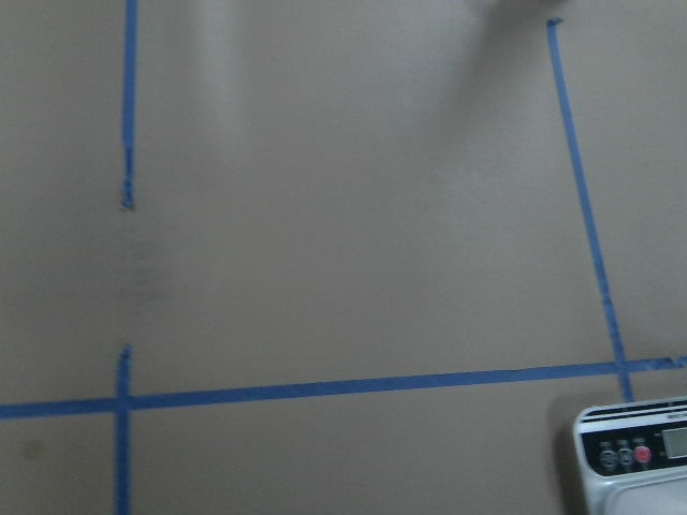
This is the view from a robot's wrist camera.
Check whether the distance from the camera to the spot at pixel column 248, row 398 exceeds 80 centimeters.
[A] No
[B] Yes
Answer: [A]
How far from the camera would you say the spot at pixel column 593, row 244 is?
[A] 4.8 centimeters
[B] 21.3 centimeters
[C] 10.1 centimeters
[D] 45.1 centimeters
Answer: [D]
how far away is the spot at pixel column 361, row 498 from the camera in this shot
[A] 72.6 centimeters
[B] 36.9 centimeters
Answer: [B]
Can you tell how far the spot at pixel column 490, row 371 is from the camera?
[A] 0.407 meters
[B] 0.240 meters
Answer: [A]
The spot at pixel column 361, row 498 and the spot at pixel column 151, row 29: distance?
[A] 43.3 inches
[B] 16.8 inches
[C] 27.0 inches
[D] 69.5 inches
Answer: [B]
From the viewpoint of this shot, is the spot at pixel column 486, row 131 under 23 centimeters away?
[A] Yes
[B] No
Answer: [B]
